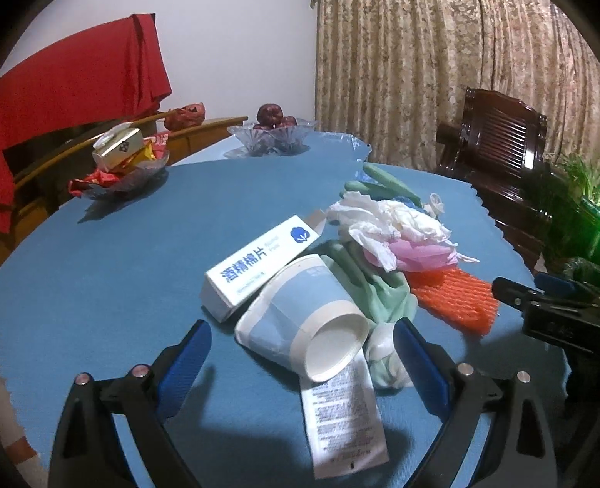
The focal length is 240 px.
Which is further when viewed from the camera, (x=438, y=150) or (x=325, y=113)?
(x=325, y=113)

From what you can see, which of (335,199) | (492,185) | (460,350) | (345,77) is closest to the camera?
(460,350)

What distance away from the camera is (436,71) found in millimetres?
1340

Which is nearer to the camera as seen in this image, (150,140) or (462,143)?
(150,140)

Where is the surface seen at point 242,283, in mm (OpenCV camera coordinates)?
(-39, 27, 156)

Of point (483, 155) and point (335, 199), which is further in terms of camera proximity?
point (483, 155)

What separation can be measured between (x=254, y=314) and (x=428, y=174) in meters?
0.494

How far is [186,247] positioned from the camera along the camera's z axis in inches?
11.00

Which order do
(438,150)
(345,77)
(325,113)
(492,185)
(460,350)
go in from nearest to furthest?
1. (460,350)
2. (492,185)
3. (438,150)
4. (345,77)
5. (325,113)

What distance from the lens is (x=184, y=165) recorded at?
59.1 cm

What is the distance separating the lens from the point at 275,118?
1.981ft

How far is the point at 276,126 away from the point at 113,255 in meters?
0.538

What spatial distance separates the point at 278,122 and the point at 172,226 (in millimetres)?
451

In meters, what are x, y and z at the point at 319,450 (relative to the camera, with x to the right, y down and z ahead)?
(0.011, 0.121, 0.099)

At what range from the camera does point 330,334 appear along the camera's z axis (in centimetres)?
12.3

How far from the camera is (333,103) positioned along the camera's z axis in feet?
7.024

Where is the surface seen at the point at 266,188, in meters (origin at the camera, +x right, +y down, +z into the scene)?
(-0.059, -0.099, 0.414)

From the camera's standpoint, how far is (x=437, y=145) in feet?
5.518

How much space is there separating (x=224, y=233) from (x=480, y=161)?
179.4 centimetres

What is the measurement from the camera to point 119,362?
14.1 centimetres

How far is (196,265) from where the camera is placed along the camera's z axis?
249 mm

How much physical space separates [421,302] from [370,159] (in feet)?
7.396

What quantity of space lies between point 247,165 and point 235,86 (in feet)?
4.980
